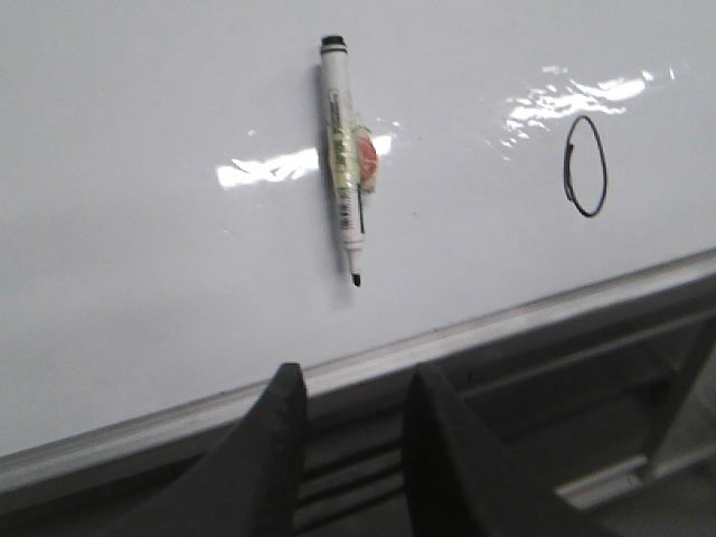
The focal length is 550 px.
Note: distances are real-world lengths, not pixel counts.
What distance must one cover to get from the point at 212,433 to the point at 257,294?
0.084 metres

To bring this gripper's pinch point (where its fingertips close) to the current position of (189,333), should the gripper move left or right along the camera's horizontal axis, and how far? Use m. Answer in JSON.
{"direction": "left", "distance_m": 0.095}

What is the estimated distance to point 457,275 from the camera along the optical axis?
1.163ft

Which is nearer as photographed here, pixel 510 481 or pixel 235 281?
pixel 510 481

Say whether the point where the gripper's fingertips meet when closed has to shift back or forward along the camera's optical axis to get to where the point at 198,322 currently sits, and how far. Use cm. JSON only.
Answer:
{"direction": "forward", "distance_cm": 19.6}

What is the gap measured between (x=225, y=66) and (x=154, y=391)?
184 mm

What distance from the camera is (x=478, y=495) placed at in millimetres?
70

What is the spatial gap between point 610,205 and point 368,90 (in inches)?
7.34

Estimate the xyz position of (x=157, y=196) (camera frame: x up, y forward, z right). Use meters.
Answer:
(0.027, 0.301, -0.109)

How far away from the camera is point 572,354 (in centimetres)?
48.6

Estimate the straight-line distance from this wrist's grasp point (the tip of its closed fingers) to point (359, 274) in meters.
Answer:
0.202

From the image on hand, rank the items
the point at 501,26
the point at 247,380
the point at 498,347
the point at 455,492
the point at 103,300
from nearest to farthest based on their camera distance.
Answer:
the point at 455,492
the point at 103,300
the point at 247,380
the point at 501,26
the point at 498,347

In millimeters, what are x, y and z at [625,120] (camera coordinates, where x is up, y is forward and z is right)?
(85, 376, 181)

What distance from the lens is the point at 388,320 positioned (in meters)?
0.345

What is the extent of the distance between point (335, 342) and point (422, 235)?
3.38 inches

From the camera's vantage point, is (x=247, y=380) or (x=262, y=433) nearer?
(x=262, y=433)

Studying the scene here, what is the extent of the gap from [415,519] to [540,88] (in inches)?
12.47

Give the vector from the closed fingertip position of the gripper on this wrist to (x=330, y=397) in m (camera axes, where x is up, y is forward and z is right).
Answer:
(-0.062, 0.228, -0.017)

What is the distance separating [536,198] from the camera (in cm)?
36.5

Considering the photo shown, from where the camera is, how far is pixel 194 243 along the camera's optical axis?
1.010 ft

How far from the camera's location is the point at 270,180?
0.316 metres

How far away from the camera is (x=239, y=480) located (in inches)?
2.82

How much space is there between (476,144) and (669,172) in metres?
0.150

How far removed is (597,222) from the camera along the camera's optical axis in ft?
1.245

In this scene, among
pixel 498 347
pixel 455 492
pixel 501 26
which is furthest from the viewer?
pixel 498 347

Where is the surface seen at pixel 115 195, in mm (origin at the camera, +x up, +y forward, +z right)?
(27, 295, -129)

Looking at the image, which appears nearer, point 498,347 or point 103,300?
point 103,300
